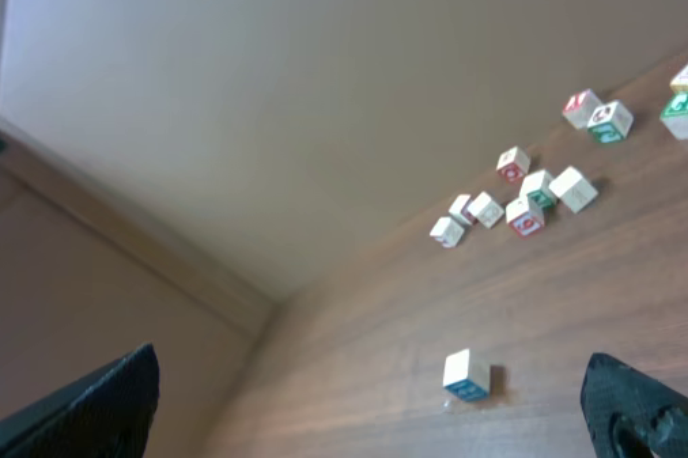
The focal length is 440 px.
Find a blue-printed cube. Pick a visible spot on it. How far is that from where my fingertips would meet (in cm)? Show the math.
Where the fingertips would meet: pixel (370, 374), depth ≈ 9.5 cm
Blue-printed cube: pixel (464, 382), depth ≈ 38.4 cm
Forward = object depth − fingertip depth = 38.4 − 9.5 = 28.9 cm
Right of the fingertips ≈ 8.2 cm
Down from the fingertips ≈ 11.4 cm
Straight-line distance = √(forward² + right² + down²) = √(28.9² + 8.2² + 11.4²) = 32.1 cm
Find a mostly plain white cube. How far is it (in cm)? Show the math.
Pixel: (573, 188)
Opposite edges: (560, 175), (587, 204)
Apparent size = √((587 − 560)² + (204 − 175)²) = 40 px
True size ≈ 3.9 cm
Distance = focal length × true size ÷ apparent size = 440 × 3.9 ÷ 40 = 42.9 cm
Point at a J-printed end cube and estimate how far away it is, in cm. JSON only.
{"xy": [585, 102], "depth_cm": 52.3}
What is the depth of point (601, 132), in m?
0.477
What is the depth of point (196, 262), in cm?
108.6
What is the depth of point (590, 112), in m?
0.527
